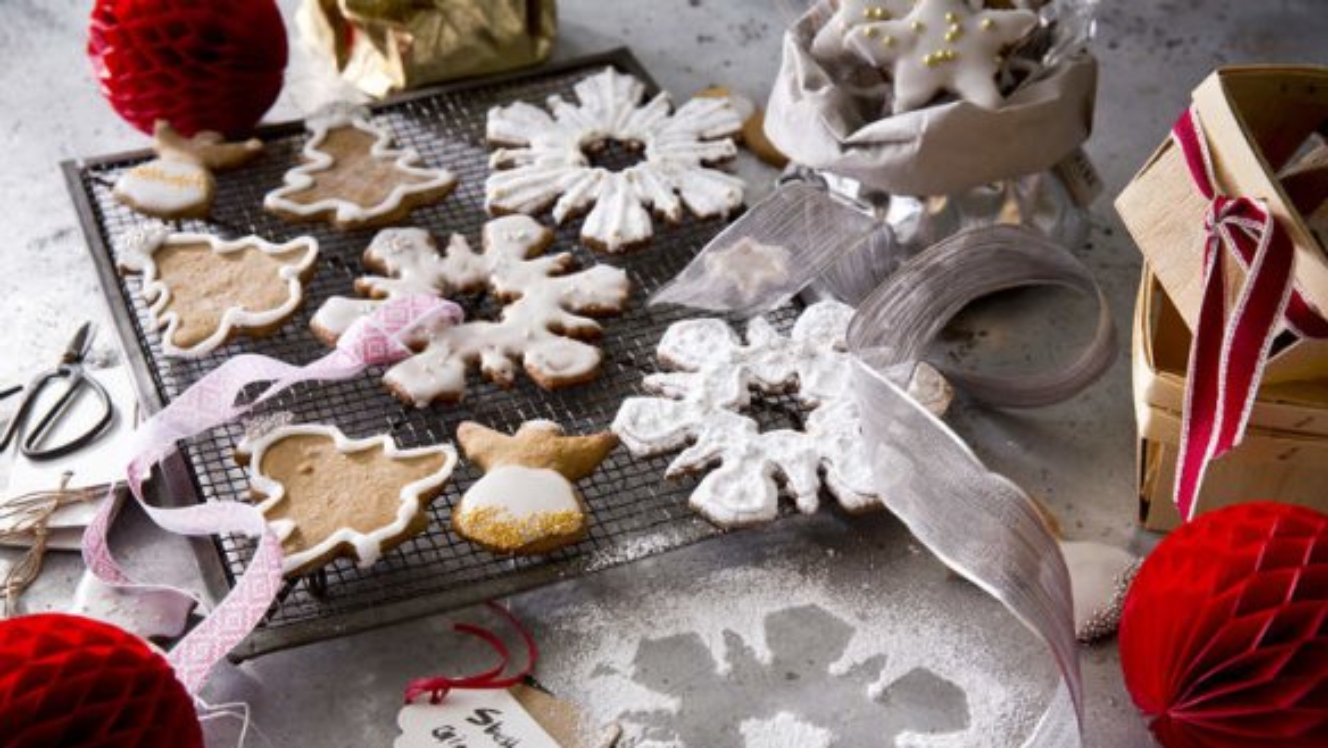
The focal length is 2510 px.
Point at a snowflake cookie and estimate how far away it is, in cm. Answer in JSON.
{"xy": [737, 435], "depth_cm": 81.1}
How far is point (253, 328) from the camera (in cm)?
85.2
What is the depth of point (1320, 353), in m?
0.73
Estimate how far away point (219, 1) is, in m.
0.90
